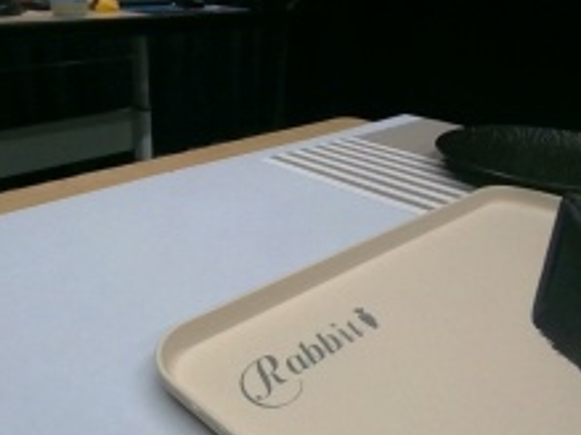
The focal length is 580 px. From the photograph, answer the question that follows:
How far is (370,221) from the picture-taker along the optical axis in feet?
1.530

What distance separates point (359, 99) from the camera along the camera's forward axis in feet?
3.819

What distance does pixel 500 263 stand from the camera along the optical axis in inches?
15.97

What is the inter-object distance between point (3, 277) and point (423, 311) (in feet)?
0.838

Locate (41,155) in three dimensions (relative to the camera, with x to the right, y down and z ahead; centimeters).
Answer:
(-75.6, -19.1, 166.3)

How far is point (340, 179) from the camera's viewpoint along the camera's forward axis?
561mm

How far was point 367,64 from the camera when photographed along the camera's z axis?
1.139m

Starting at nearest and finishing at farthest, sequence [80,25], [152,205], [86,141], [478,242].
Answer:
[478,242]
[152,205]
[80,25]
[86,141]

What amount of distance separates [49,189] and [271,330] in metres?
0.288

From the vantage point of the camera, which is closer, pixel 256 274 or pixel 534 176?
pixel 256 274

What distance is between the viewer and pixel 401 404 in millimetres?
265

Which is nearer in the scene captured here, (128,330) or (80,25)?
(128,330)

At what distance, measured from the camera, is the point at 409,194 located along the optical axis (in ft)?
1.735

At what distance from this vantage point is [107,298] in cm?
32.9

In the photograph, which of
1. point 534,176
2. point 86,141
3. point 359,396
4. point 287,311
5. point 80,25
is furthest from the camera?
point 86,141

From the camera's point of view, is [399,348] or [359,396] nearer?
[359,396]

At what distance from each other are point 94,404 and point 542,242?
0.338 m

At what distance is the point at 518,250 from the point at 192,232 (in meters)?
0.232

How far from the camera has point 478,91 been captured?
3.085 feet

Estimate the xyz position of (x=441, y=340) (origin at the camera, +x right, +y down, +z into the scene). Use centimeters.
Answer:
(7.8, 6.5, 31.5)

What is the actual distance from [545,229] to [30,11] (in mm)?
1315

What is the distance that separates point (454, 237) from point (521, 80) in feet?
1.744

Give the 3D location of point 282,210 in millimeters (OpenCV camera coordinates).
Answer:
(-8, -5, 475)
